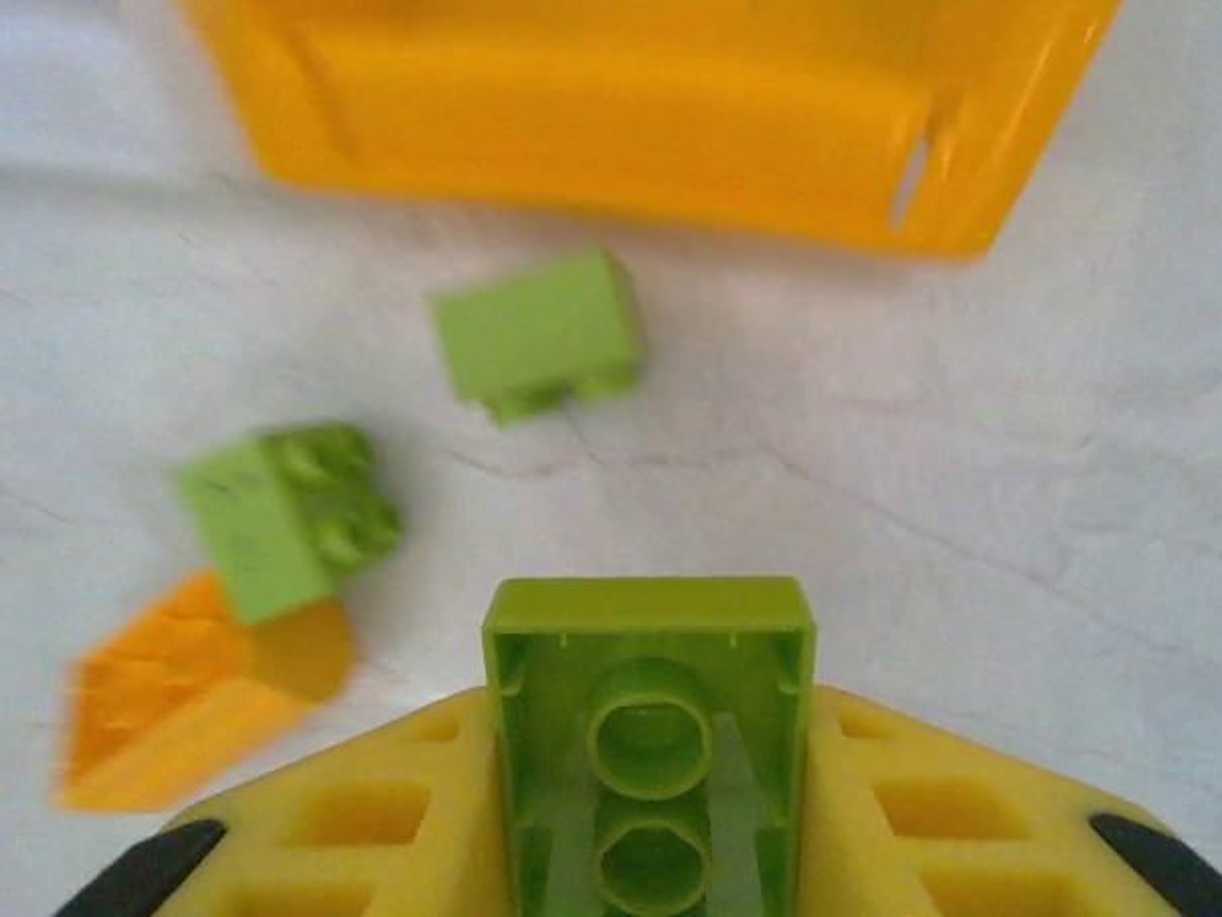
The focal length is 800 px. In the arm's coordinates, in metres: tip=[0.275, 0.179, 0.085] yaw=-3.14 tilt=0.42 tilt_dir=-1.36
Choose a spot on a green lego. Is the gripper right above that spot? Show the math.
Green lego: at (650, 699)
Going straight down, the gripper lands at: (650, 733)
Error right in the image ≈ 0.002 m
Error up in the image ≈ 0.011 m
Image right, in the arm's axes = (cos(yaw), sin(yaw)) = (cos(-3.14), sin(-3.14)) = (-1.000, -0.002)
Image up, in the arm's axes = (-sin(yaw), cos(yaw)) = (0.002, -1.000)
Move = error right × image right + error up × image up = 0.002 × (-1.000, -0.002) + 0.011 × (0.002, -1.000) = (-0.002, -0.011) m
Target = tip + move = (0.275, 0.179) + (-0.002, -0.011) = (0.273, 0.168) m
Length of the move = √((-0.002)² + (-0.011)²) = 0.011 m
Lined up (within 0.02 m)? 0.011 < 0.02, so yes
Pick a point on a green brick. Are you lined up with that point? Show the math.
Green brick: at (529, 341)
Going straight down, the gripper lands at: (650, 733)
Error right in the image ≈ -0.023 m
Error up in the image ≈ 0.049 m
Image right, in the arm's axes = (cos(yaw), sin(yaw)) = (cos(-3.14), sin(-3.14)) = (-1.000, -0.002)
Image up, in the arm's axes = (-sin(yaw), cos(yaw)) = (0.002, -1.000)
Move = error right × image right + error up × image up = -0.023 × (-1.000, -0.002) + 0.049 × (0.002, -1.000) = (0.023, -0.049) m
Target = tip + move = (0.275, 0.179) + (0.023, -0.049) = (0.298, 0.130) m
Length of the move = √(0.023² + (-0.049)²) = 0.054 m
Lined up (within 0.02 m)? 0.054 ≥ 0.02, so no
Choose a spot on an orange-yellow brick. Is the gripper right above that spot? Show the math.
Orange-yellow brick: at (191, 689)
Going straight down, the gripper lands at: (650, 733)
Error right in the image ≈ -0.088 m
Error up in the image ≈ -0.013 m, ignoring height (the point only appears above the landing spot because of the viewpoint)
Image right, in the arm's axes = (cos(yaw), sin(yaw)) = (cos(-3.14), sin(-3.14)) = (-1.000, -0.002)
Image up, in the arm's axes = (-sin(yaw), cos(yaw)) = (0.002, -1.000)
Move = error right × image right + error up × image up = -0.088 × (-1.000, -0.002) + (-0.013) × (0.002, -1.000) = (0.088, 0.013) m
Target = tip + move = (0.275, 0.179) + (0.088, 0.013) = (0.363, 0.192) m
Length of the move = √(0.088² + 0.013²) = 0.089 m
Lined up (within 0.02 m)? 0.089 ≥ 0.02, so no
